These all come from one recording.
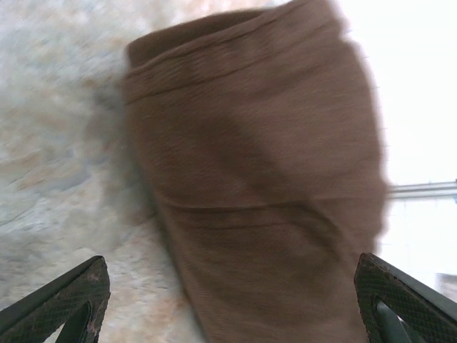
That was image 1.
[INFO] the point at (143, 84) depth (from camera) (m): 0.103
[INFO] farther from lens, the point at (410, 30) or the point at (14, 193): point at (410, 30)
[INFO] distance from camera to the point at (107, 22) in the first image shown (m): 0.144
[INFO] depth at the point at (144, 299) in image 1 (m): 0.145
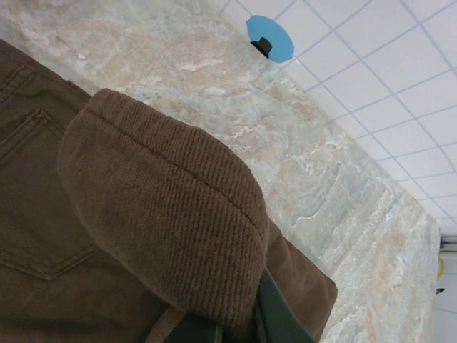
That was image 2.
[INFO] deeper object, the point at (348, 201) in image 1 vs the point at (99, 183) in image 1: point at (99, 183) in image 1
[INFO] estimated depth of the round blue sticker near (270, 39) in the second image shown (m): 0.442
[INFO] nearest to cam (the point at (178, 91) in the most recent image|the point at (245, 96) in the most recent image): point at (178, 91) in the most recent image
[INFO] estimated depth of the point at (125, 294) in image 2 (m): 0.271
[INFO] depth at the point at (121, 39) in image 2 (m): 0.344
